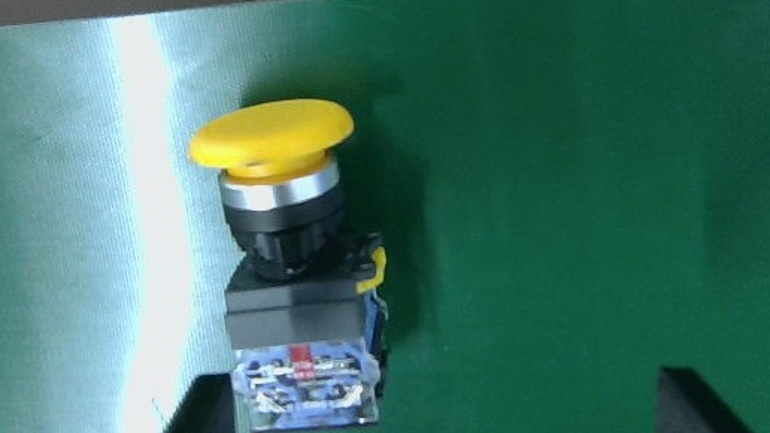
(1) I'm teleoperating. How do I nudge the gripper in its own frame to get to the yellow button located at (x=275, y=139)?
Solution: 38 mm left, 57 mm up and 4 mm forward to get there.
